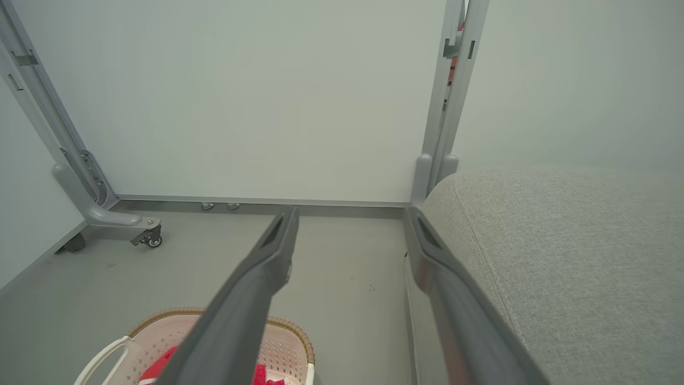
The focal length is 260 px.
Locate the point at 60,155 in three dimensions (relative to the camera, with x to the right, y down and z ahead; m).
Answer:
(-0.709, -0.093, 0.631)

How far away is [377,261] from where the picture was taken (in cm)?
68.6

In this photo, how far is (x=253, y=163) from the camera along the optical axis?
2.393 feet

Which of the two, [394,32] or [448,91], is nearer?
[394,32]

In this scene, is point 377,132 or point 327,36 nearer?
point 327,36

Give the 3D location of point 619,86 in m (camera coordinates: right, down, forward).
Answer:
(0.625, -0.237, 0.551)

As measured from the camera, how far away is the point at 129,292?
62.0 cm

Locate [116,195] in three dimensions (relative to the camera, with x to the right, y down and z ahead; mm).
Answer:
(-720, 11, 824)

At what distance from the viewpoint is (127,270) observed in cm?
67.0

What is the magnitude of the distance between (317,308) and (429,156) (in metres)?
0.459

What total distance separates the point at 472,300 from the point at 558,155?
2.606 ft

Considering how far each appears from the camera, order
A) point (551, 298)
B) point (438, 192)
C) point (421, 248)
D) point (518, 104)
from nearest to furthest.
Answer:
point (421, 248)
point (551, 298)
point (438, 192)
point (518, 104)

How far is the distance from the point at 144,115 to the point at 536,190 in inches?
33.65

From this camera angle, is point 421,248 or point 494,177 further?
point 494,177

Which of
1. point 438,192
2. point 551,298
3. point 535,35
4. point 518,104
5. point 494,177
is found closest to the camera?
point 551,298

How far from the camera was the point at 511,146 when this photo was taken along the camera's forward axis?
0.652 metres

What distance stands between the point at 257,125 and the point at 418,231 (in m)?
0.647

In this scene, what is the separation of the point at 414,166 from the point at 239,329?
2.250 feet

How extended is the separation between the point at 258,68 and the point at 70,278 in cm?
72.8

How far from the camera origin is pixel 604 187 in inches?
12.68

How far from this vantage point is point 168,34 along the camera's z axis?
1.831 feet

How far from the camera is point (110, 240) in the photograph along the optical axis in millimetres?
762

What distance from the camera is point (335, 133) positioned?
666 mm
